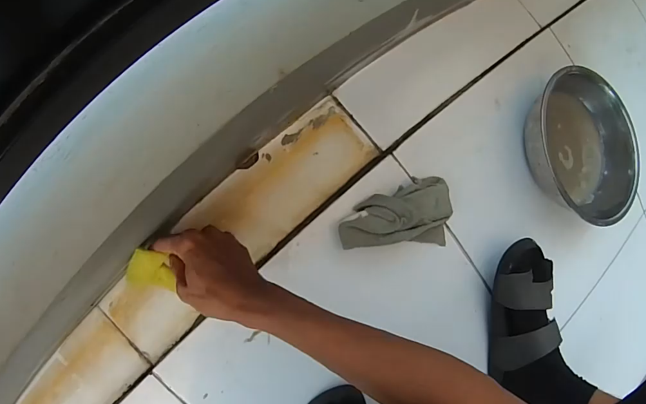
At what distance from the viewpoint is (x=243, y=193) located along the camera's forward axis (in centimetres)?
47.5

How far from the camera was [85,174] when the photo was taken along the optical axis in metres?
0.23

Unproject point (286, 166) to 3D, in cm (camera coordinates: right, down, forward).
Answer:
(-4.4, -4.4, 48.6)

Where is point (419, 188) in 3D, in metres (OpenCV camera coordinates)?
(0.113, -0.018, 0.461)

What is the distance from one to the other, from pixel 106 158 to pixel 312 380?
357mm

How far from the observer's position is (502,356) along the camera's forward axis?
1.539 feet

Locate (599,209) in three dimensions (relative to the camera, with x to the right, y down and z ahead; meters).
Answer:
(0.417, -0.012, 0.499)

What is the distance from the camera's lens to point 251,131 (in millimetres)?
476

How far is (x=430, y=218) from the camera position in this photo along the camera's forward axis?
448 millimetres

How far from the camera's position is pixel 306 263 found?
0.45 meters

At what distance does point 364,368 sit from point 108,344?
13.47 inches

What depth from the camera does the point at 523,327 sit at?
465 mm

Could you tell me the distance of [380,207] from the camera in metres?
0.45

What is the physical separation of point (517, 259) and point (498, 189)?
11.5 centimetres

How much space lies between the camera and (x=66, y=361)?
415mm
